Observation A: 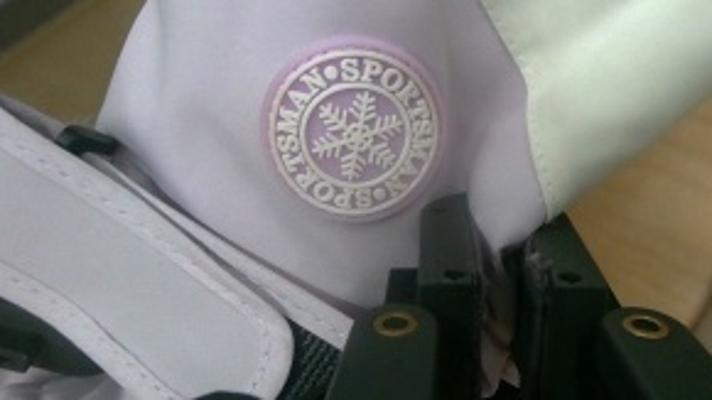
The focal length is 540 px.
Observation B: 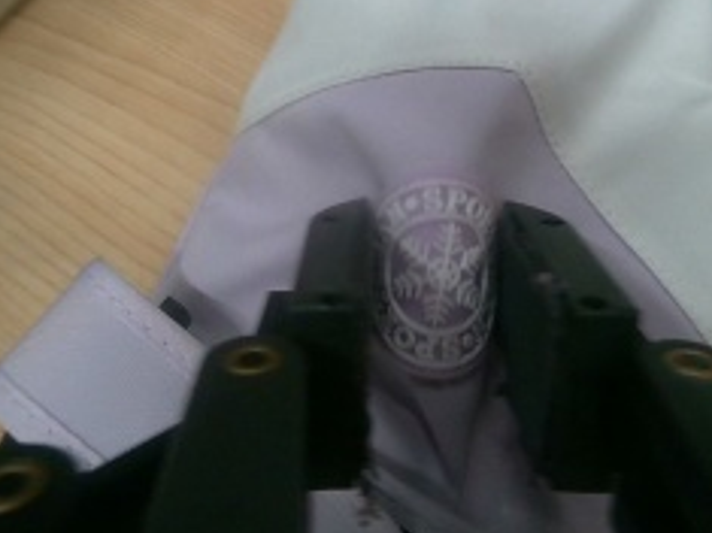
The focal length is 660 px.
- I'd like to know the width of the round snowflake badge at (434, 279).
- I'd say 1.7 cm.
